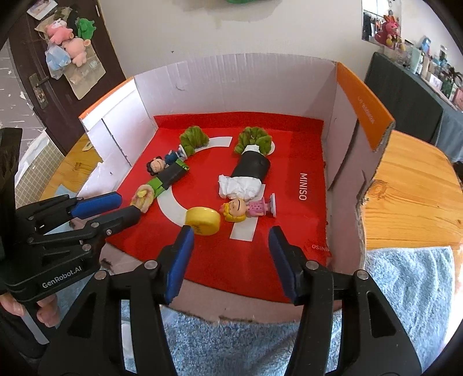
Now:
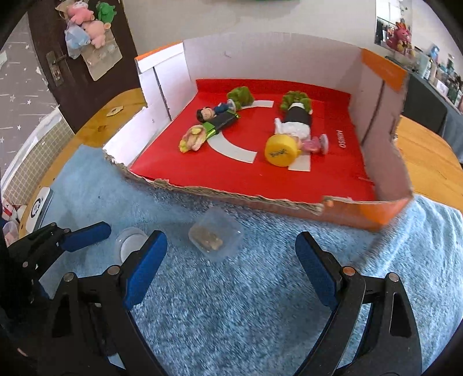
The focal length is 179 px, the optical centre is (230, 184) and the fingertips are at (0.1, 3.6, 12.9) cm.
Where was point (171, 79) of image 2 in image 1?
[124, 125]
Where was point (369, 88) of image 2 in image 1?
[343, 119]
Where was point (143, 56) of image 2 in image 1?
[89, 109]
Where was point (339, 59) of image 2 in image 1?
[310, 80]
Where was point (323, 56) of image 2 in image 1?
[291, 77]
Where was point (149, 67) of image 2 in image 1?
[97, 120]
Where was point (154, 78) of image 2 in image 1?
[105, 129]
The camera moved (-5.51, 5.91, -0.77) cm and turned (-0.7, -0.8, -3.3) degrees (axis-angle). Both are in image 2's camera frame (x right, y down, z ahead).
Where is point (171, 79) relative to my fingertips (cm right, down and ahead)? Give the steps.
Match in image 1: (124, 125)
Lens distortion: too large to triangulate
Depth by eye ≈ 22.2 cm
Right of the camera ≈ -8.8 cm
Down from the camera ≈ -15.7 cm
Offset = (right, down, depth) - fingertips = (-8.8, -15.7, 22.2) - (0.1, 3.6, 12.9) = (-8.9, -19.3, 9.3) cm
Between the fingers? no
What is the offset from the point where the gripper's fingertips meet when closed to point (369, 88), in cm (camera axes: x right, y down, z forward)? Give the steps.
Match in image 1: (343, 119)
Lens distortion: too large to triangulate
Depth by eye ≈ 14.1 cm
Right of the camera ≈ 16.7 cm
Down from the camera ≈ -11.5 cm
Offset = (right, down, depth) - fingertips = (16.7, -11.5, 14.1) - (0.1, 3.6, 12.9) = (16.6, -15.1, 1.2) cm
Between the fingers? no
